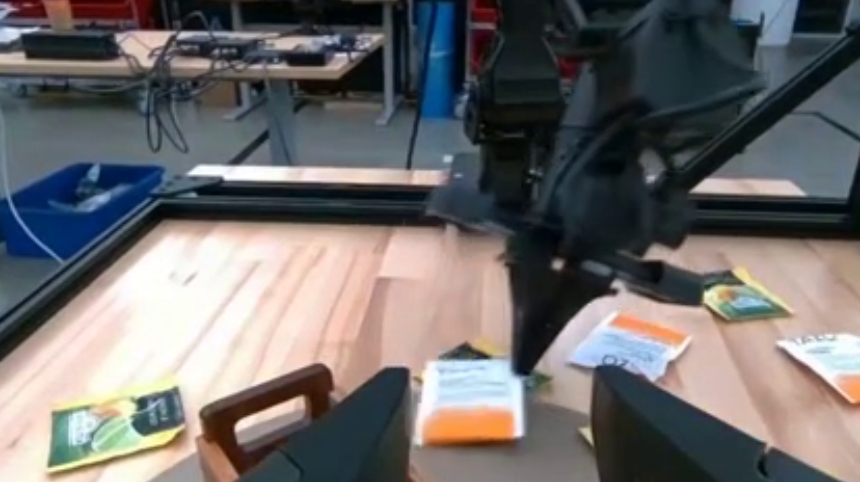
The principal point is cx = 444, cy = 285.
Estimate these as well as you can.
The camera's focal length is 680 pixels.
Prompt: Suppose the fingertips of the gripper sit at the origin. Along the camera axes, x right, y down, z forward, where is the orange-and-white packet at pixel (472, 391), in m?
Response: (0.008, 0.050, 0.325)

